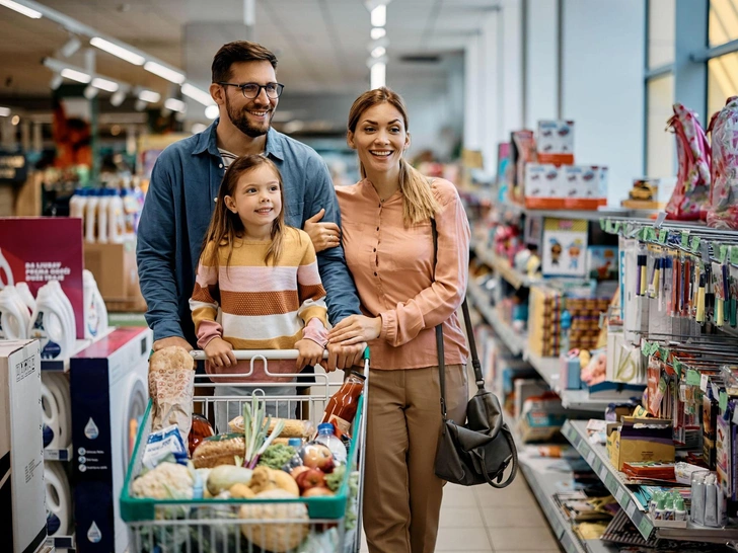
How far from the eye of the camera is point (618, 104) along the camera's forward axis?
685 cm

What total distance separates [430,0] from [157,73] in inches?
366

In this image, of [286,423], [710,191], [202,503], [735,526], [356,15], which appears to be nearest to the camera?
[202,503]

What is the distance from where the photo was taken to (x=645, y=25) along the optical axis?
673 cm

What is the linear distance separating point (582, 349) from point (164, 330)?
276 cm

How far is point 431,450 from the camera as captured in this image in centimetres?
310

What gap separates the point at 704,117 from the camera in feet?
17.3

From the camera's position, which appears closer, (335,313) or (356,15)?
(335,313)

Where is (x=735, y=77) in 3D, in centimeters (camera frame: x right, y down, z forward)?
(203, -110, 496)

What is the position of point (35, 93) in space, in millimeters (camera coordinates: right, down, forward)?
(-9825, -5398, 26438)

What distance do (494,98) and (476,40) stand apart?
1894 millimetres

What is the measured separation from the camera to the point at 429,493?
311cm

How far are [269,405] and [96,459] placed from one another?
62.2 inches

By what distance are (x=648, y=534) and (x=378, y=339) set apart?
107 cm

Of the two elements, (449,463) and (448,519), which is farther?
(448,519)

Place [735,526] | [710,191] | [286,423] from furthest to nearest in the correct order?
[710,191] > [735,526] > [286,423]

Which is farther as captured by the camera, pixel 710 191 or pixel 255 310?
pixel 710 191

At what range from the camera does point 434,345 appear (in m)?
3.09

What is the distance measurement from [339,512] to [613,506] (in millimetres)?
2450

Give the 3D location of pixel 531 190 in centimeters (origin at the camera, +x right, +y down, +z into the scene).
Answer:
(102, -54, 560)

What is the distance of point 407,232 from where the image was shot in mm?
3072

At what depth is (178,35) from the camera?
1409 centimetres

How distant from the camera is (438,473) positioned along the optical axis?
10.0ft
